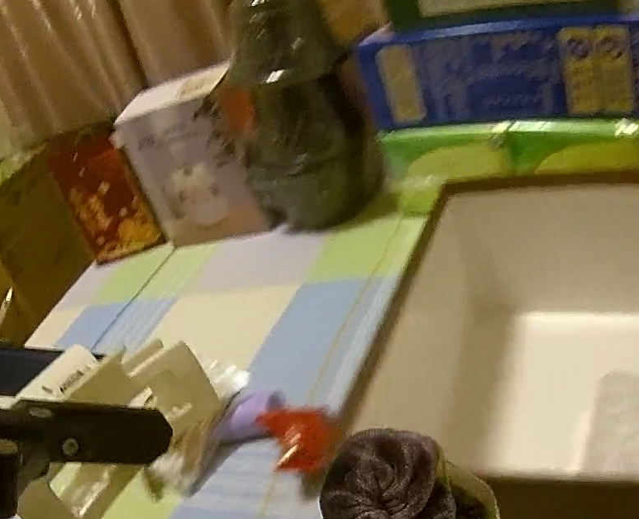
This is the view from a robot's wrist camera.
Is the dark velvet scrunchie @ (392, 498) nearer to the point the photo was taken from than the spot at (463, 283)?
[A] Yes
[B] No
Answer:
[A] Yes
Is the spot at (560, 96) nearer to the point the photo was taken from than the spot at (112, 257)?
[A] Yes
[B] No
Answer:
[A] Yes
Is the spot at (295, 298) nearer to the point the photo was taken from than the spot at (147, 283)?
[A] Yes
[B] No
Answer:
[A] Yes
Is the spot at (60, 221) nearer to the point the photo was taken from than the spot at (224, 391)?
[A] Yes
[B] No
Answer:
[B] No
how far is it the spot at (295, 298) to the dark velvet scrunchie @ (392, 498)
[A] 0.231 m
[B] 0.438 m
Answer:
[B] 0.438 m
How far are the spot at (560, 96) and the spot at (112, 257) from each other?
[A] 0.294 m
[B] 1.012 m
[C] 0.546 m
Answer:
[C] 0.546 m
